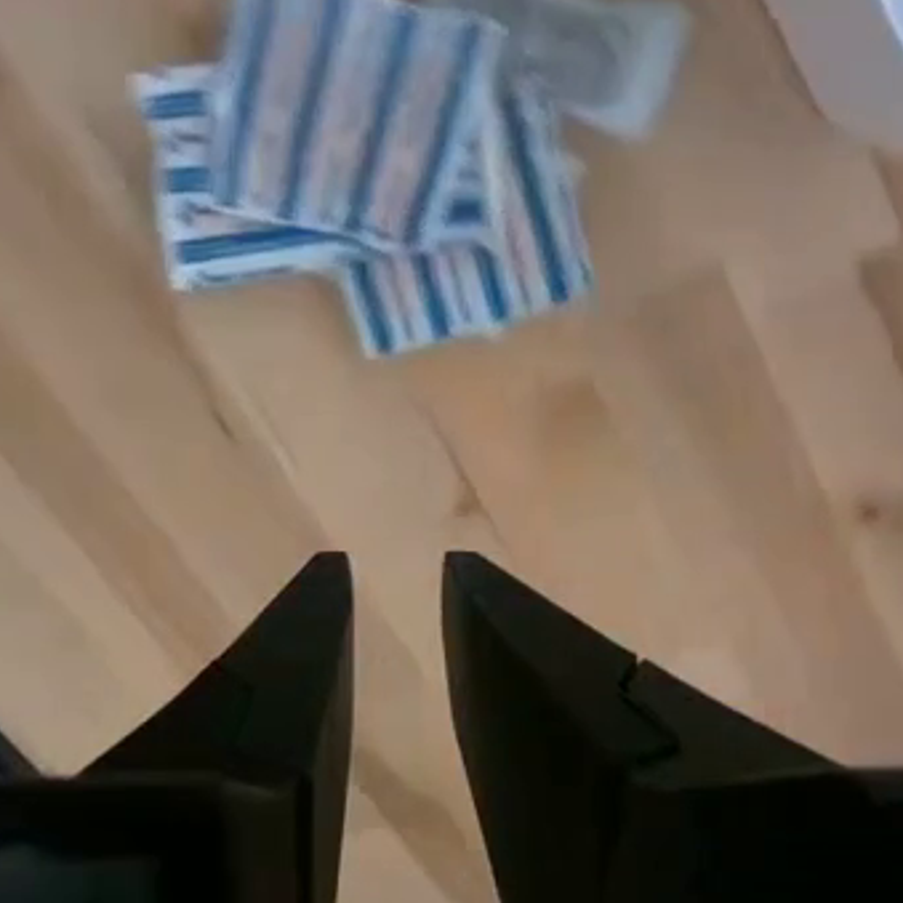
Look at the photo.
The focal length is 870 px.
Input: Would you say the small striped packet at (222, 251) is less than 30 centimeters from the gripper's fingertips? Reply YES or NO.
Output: YES.
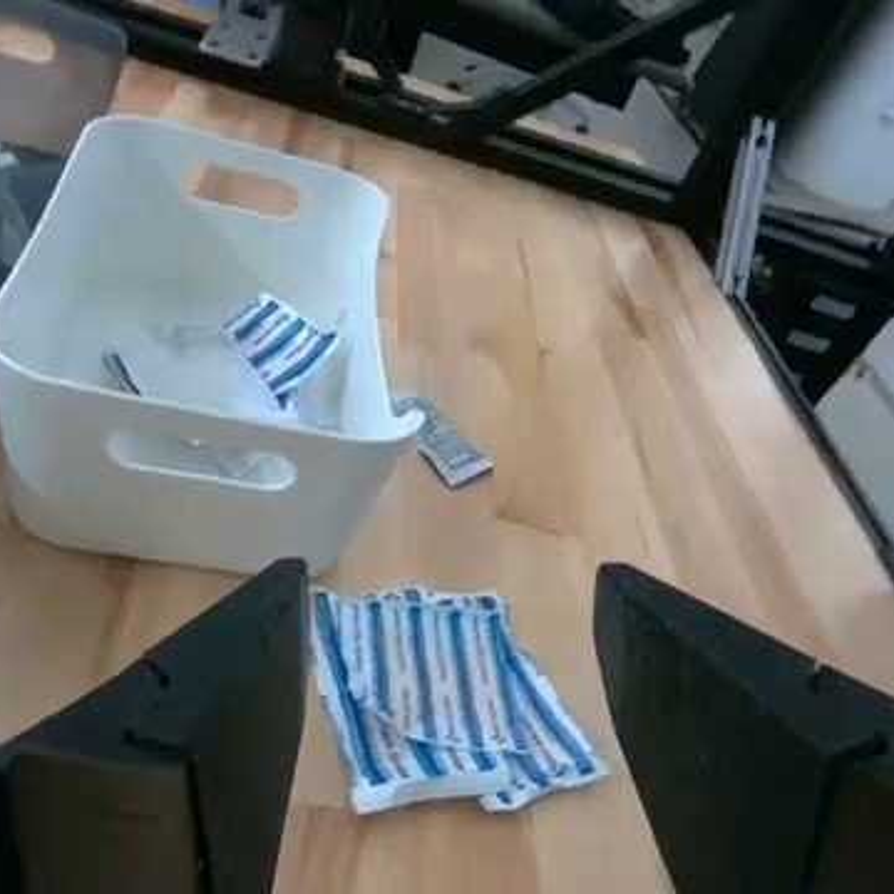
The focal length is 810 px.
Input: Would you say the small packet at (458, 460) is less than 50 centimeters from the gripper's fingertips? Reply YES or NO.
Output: YES.
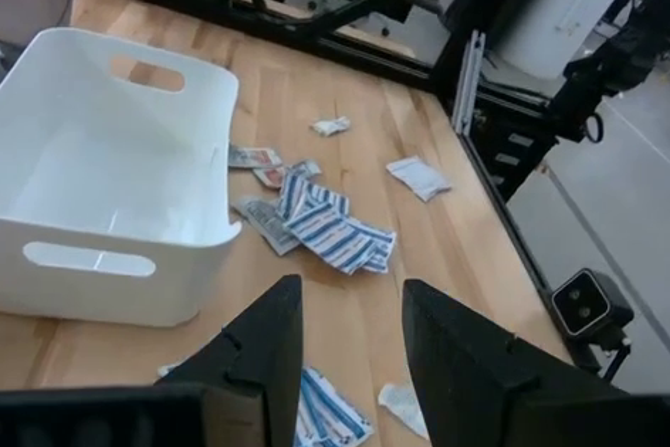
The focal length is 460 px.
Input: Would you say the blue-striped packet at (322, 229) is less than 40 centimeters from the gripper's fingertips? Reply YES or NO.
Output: YES.
